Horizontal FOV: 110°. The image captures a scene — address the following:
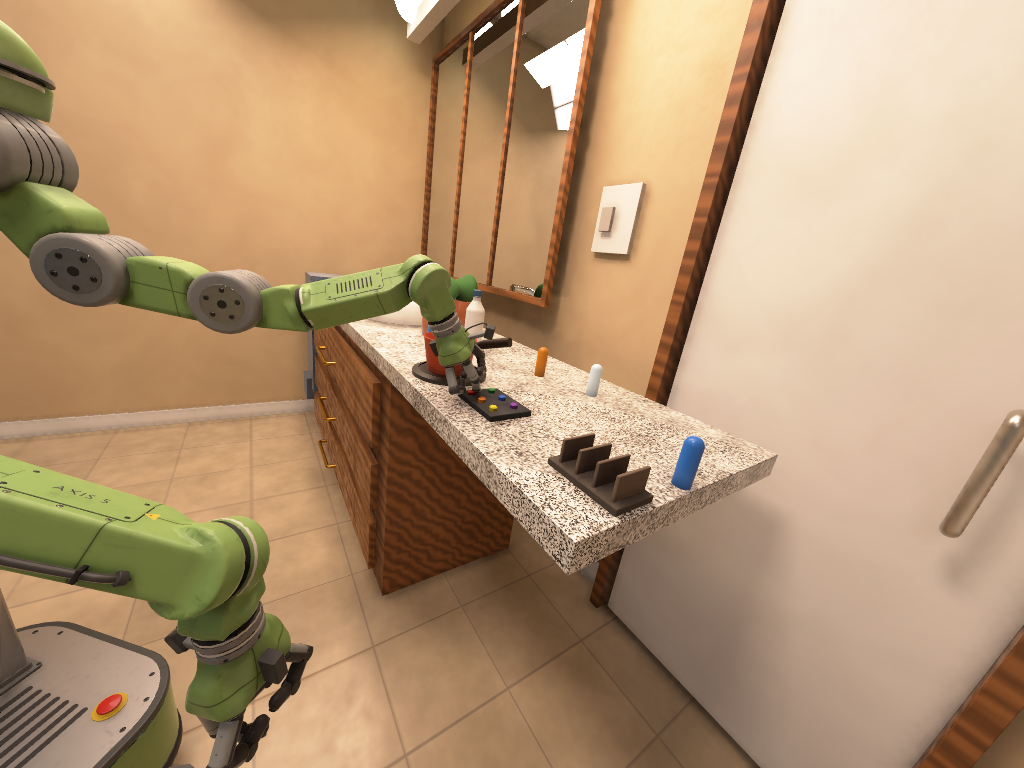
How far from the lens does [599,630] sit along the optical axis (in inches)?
49.77

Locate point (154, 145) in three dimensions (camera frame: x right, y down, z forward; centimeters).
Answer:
(-172.2, -114.9, 174.0)

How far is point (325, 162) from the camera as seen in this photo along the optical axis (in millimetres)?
2126

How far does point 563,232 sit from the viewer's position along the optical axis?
149.2cm

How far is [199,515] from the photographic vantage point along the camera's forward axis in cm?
149.8

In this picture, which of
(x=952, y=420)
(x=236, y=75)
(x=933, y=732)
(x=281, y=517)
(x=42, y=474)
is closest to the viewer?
(x=42, y=474)

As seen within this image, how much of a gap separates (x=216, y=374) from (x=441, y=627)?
2022 millimetres

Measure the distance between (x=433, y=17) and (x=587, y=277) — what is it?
156.2cm

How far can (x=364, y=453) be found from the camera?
4.030ft

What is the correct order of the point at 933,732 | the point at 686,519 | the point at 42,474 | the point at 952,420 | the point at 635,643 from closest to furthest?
1. the point at 42,474
2. the point at 952,420
3. the point at 933,732
4. the point at 686,519
5. the point at 635,643

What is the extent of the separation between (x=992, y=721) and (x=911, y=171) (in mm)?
962

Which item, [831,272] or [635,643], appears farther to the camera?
[635,643]

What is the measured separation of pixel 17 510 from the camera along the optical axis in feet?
0.909

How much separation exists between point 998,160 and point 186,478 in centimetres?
269.9

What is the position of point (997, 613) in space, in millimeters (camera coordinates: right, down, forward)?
(826, 390, 614)

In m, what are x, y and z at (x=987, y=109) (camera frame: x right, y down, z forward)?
(0.779, -0.450, 0.591)

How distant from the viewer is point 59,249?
48.6cm

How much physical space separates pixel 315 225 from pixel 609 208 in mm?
1840

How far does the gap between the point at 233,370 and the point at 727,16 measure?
2747 millimetres

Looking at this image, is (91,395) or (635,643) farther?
(91,395)

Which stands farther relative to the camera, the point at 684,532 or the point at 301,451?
the point at 301,451

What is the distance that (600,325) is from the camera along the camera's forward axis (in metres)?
1.362

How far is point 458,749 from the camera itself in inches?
35.55
